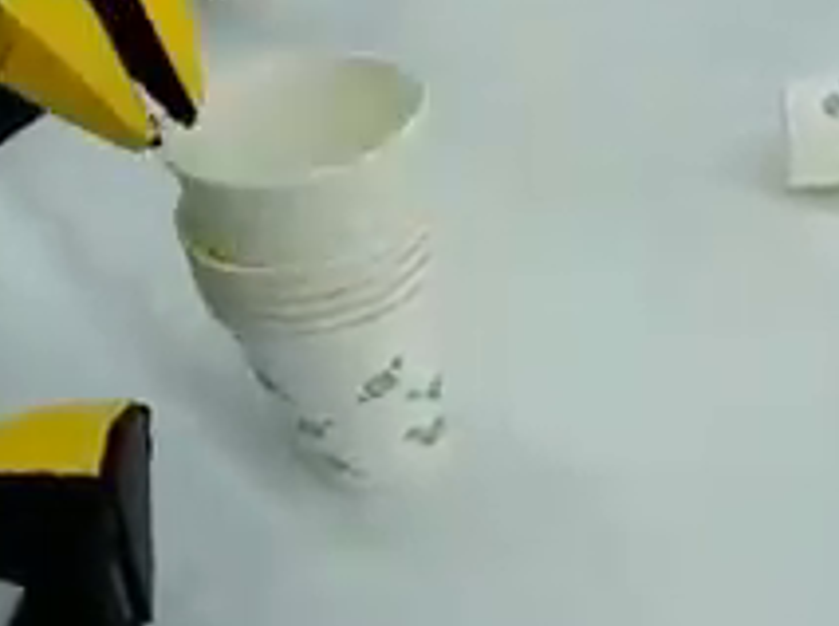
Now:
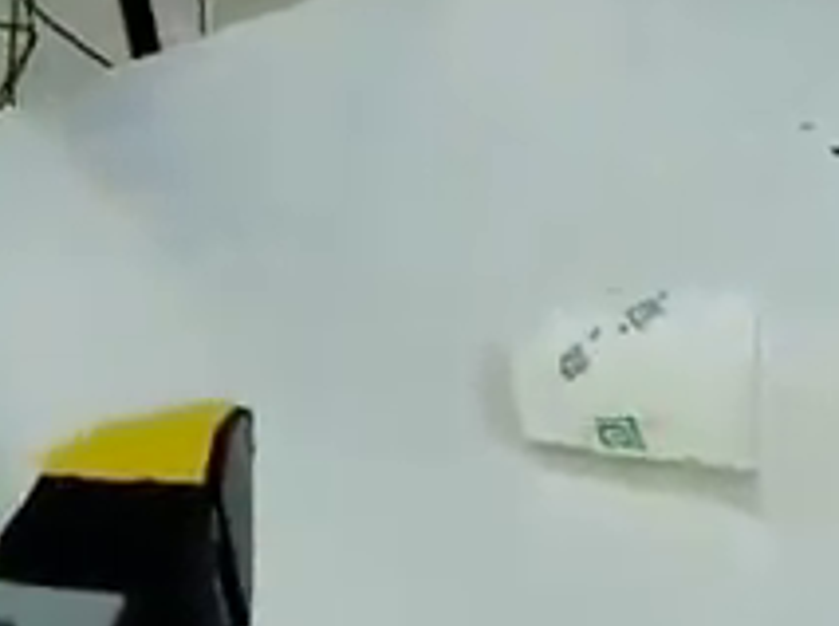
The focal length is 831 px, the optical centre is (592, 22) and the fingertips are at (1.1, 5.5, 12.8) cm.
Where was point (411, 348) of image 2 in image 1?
[655, 147]
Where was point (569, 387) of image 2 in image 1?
[833, 123]
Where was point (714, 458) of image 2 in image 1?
out of view
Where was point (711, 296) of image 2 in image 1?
out of view
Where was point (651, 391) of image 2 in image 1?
out of view
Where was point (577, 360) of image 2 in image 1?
[836, 102]
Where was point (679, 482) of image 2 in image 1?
out of view
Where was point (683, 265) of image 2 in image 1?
out of view
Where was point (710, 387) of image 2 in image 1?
out of view
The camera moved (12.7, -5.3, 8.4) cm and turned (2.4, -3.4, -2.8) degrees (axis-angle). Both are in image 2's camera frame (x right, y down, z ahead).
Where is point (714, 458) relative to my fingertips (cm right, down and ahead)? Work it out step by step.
In image 1: out of view, so can't triangulate
Depth ≈ 23.9 cm
Right of the camera ≈ 3.9 cm
Down from the camera ≈ 14.0 cm
Offset = (right, down, depth) - fingertips = (3.9, 14.0, 23.9) - (1.1, 5.5, 12.8) = (2.8, 8.5, 11.1) cm
Would closing now pinch that exact spot? no
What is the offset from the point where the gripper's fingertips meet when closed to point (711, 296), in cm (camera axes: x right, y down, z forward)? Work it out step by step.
In image 1: out of view, so can't triangulate
Depth ≈ 25.6 cm
Right of the camera ≈ 3.8 cm
Down from the camera ≈ 8.8 cm
Offset = (right, down, depth) - fingertips = (3.8, 8.8, 25.6) - (1.1, 5.5, 12.8) = (2.7, 3.3, 12.8) cm
Would closing now pinch that exact spot? no
